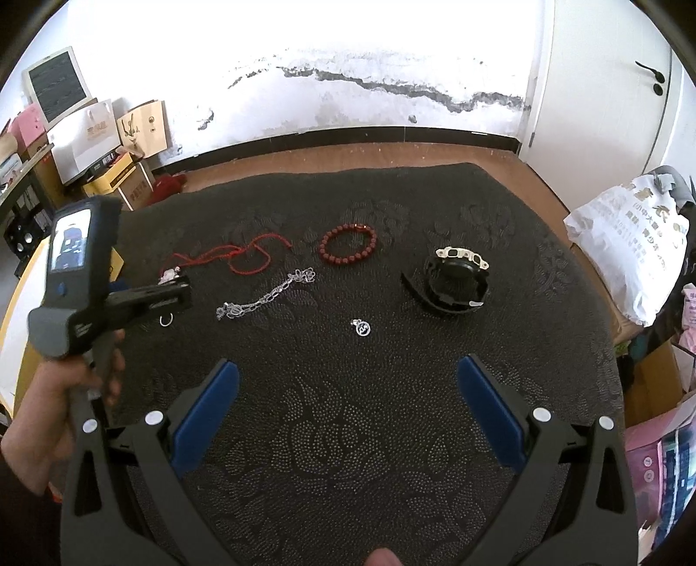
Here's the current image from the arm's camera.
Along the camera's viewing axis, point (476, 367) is 0.094 metres out.
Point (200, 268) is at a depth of 0.300 metres.
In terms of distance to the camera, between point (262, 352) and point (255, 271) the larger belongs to point (255, 271).
